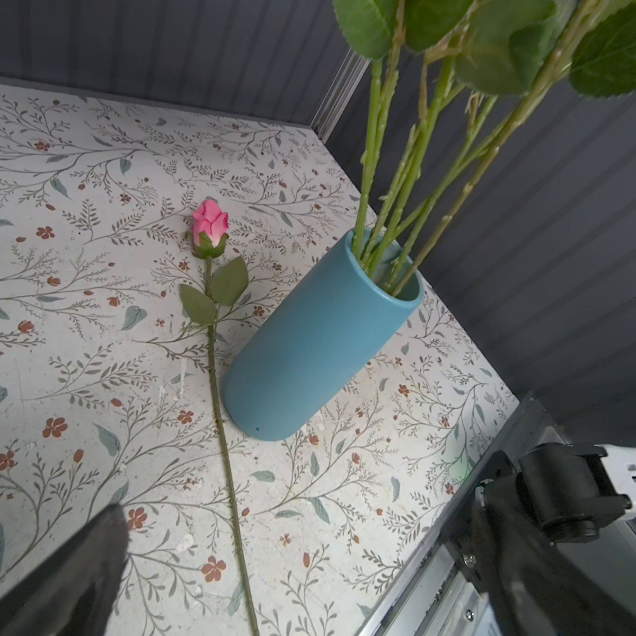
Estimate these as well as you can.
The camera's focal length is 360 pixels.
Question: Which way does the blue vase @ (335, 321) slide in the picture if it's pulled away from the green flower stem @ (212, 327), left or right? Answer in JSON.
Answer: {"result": "right"}

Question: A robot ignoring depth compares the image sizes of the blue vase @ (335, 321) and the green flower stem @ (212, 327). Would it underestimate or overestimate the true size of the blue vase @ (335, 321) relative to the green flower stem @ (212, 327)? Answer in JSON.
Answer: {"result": "overestimate"}

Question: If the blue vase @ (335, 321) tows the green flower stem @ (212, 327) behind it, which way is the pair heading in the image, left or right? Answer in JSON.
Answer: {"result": "right"}

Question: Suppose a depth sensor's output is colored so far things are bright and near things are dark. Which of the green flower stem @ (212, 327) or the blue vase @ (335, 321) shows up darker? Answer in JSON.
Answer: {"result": "the blue vase"}

